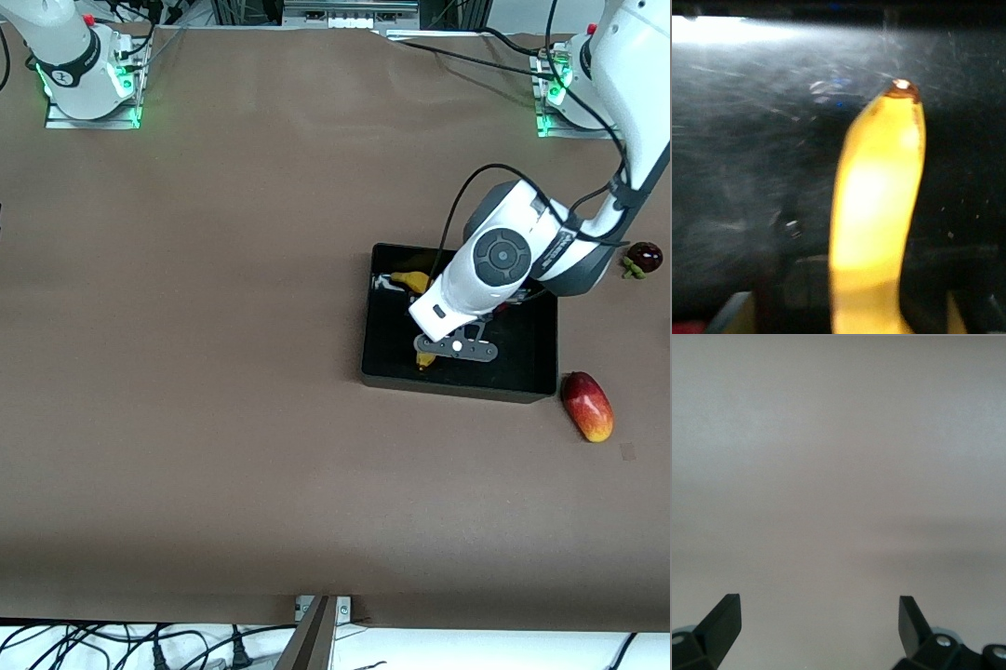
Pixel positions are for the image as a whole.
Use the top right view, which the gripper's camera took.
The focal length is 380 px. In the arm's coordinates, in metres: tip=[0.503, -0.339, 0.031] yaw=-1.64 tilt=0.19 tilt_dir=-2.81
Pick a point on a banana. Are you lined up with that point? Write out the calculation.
Banana: pixel (874, 205)
Going straight down, the gripper lands at: (852, 296)
Offset right in the picture ≈ 0.012 m
Offset up in the picture ≈ 0.043 m
Picture right, in the arm's axes = (cos(yaw), sin(yaw)) = (cos(-1.64), sin(-1.64)) = (-0.069, -0.998)
Picture up, in the arm's axes = (-sin(yaw), cos(yaw)) = (0.998, -0.069)
Move = offset right · picture right + offset up · picture up = 0.012 · (-0.069, -0.998) + 0.043 · (0.998, -0.069) = (0.042, -0.015) m
Target = tip + move = (0.503, -0.339) + (0.042, -0.015) = (0.545, -0.354) m
Distance to move = √(0.042² + (-0.015)²) = 0.045 m
Lined up (within 0.02 m)? 0.045 ≥ 0.02, so no
